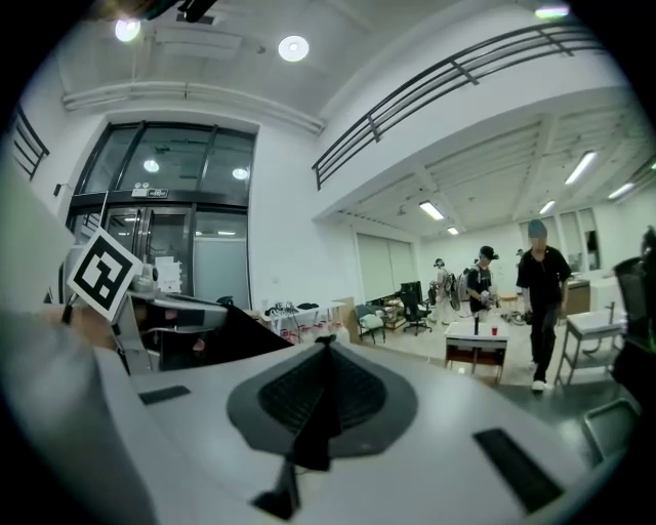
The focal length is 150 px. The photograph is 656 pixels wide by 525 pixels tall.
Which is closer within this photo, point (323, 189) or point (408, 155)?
point (408, 155)

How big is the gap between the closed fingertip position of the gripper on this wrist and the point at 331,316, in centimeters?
267.0

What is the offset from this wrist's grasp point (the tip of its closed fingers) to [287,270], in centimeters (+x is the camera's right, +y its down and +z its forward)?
(-69.6, 3.2, 243.8)

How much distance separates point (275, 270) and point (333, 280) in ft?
3.854

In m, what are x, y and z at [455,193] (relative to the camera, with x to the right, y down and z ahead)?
(2.512, -1.433, 2.418)

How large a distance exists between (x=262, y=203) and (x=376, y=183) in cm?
184.0

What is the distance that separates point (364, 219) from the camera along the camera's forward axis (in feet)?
12.703

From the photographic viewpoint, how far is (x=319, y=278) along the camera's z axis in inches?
113.22

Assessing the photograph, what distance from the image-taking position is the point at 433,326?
310.3 cm

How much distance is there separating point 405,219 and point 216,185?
14.517 feet

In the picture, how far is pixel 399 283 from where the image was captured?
4720mm

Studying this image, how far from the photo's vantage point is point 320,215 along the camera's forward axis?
2.852 m

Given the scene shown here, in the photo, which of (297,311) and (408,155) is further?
(297,311)

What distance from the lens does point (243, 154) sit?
2556 mm

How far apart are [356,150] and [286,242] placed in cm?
195.5

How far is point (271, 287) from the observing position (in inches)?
92.47

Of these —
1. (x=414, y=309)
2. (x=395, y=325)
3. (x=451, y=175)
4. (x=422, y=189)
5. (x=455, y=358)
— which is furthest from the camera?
(x=395, y=325)

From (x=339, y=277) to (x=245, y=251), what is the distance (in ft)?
6.088

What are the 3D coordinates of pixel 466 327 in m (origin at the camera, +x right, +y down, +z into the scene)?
(1.351, 0.614, 1.165)

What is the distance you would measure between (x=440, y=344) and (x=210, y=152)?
559.3 centimetres

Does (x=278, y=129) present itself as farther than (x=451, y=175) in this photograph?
Yes

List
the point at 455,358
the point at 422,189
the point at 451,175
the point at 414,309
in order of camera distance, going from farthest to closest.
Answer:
the point at 414,309 → the point at 422,189 → the point at 451,175 → the point at 455,358

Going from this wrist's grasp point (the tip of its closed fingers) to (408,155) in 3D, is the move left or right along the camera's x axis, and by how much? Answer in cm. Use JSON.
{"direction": "right", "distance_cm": 87.3}

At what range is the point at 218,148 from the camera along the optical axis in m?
2.258

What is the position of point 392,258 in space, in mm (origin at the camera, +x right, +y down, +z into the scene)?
(1956, -195, 4640)

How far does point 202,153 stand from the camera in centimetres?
206.7

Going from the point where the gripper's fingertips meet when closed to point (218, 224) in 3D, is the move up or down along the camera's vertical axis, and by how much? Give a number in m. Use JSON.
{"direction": "up", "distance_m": 0.740}
